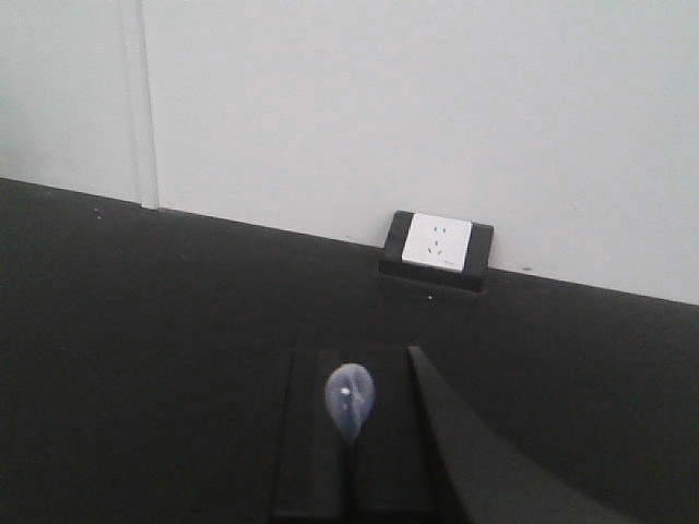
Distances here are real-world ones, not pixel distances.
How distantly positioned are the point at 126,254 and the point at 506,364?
538 mm

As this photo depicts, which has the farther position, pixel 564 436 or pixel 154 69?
pixel 154 69

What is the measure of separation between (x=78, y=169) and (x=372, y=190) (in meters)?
0.55

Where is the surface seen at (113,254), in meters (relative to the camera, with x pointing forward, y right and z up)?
(0.775, -0.337, -0.016)

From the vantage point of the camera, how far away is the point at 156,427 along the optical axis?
0.47 m

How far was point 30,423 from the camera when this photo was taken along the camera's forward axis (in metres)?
0.47

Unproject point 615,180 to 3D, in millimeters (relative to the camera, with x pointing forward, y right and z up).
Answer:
(715, 352, 84)

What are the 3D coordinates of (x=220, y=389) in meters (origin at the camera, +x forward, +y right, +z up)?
(0.522, -0.124, -0.140)

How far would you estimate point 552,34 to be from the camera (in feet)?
2.20

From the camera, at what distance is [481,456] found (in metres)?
0.08

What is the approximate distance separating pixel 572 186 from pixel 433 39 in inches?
10.71

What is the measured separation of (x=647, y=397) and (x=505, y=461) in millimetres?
565

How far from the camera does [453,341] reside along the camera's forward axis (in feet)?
2.06

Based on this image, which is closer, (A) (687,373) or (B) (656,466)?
(B) (656,466)

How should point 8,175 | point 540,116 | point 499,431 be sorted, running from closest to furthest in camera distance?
point 499,431 < point 540,116 < point 8,175

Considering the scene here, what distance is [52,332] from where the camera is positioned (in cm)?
59.0

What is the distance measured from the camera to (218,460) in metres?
0.44

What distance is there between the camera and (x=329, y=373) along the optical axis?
10.3 centimetres

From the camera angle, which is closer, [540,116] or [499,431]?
[499,431]

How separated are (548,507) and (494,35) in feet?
2.33

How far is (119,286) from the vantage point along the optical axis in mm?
691

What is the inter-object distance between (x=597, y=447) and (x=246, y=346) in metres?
0.36

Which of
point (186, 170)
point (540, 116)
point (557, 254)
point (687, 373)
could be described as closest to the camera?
point (687, 373)
